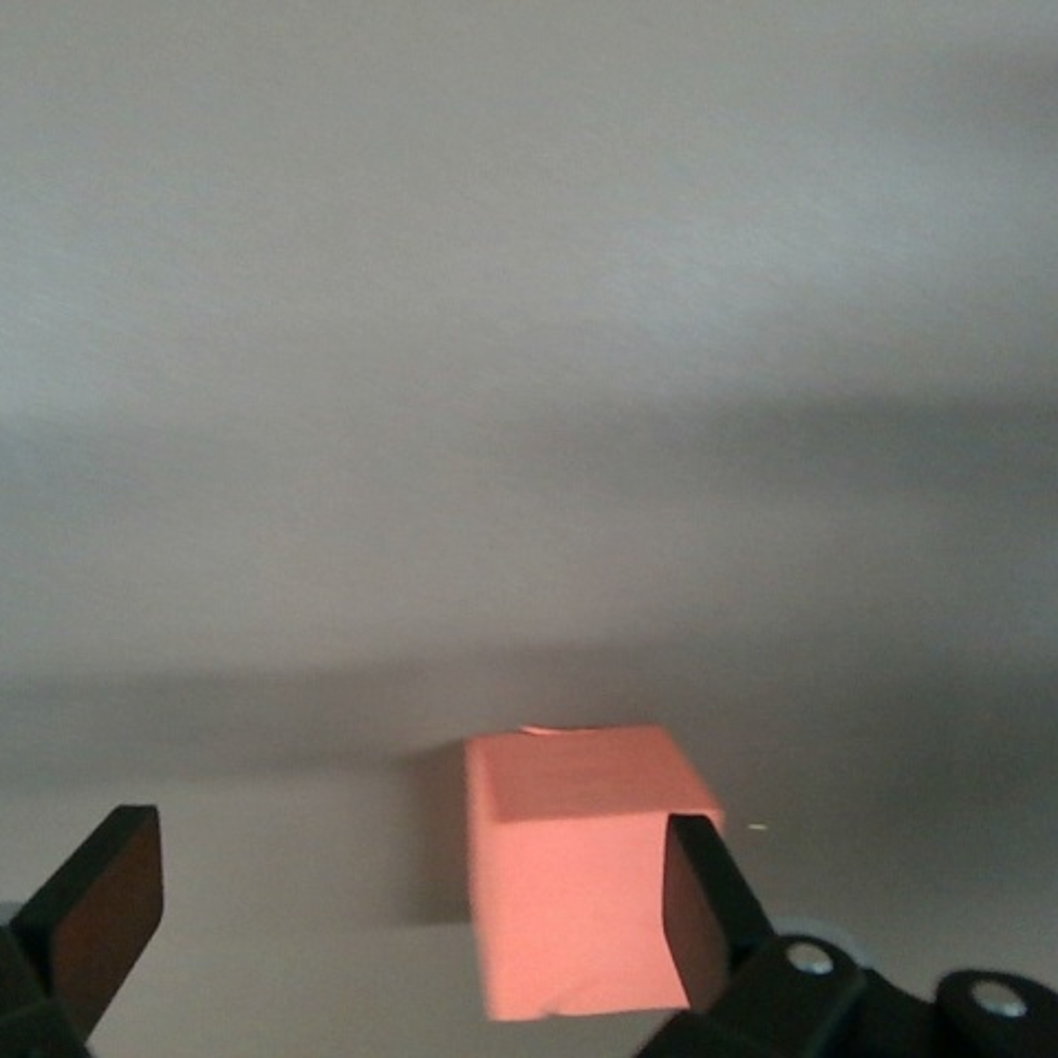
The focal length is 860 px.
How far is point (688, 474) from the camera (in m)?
0.266
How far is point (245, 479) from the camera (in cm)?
25.6
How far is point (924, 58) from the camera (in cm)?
25.0
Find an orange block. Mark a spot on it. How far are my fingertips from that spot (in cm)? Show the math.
Where the fingertips would meet: pixel (413, 861), depth ≈ 16.4 cm
Orange block: pixel (571, 805), depth ≈ 22.3 cm
Forward = object depth − fingertip depth = 22.3 − 16.4 = 5.9 cm
Right of the fingertips ≈ 3.8 cm
Down from the fingertips ≈ 0.8 cm
Straight-line distance = √(forward² + right² + down²) = √(5.9² + 3.8² + 0.8²) = 7.1 cm
